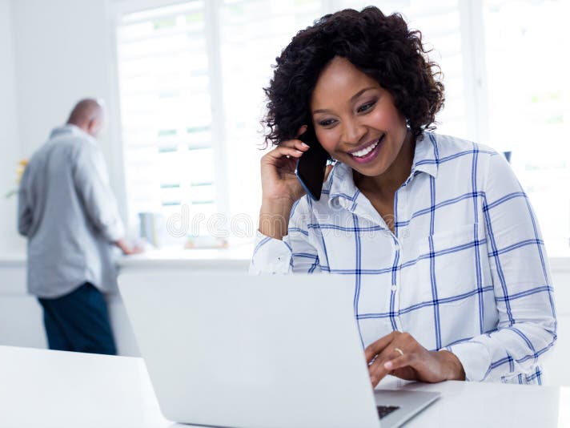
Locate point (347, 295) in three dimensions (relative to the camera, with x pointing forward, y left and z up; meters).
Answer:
(0.71, -0.07, -0.09)

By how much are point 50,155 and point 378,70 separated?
2174 millimetres

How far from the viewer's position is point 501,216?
1.25 metres

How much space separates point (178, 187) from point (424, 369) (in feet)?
8.73

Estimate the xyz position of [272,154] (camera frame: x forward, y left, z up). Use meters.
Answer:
(1.54, 0.03, 0.14)

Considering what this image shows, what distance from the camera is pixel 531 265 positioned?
121 centimetres

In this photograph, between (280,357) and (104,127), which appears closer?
(280,357)

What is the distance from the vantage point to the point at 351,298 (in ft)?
2.32

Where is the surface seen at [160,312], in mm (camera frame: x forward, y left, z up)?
(842, 155, -122)

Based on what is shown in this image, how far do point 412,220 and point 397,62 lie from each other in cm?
31

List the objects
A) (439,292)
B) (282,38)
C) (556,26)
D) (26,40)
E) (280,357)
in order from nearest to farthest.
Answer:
(280,357), (439,292), (556,26), (282,38), (26,40)

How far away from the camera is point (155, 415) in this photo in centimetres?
96

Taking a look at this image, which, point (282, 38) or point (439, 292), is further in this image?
point (282, 38)

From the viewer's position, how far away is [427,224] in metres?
1.31

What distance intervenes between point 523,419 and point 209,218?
8.95 ft

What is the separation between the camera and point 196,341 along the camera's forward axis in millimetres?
831

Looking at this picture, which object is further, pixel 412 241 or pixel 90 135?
pixel 90 135

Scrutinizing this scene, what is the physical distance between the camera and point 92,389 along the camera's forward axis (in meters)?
1.11

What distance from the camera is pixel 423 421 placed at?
843 millimetres

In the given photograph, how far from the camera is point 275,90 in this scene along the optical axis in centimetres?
144

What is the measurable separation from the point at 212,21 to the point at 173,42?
0.25 metres

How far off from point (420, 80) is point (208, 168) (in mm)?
2193

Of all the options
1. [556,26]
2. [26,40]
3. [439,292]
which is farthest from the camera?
[26,40]
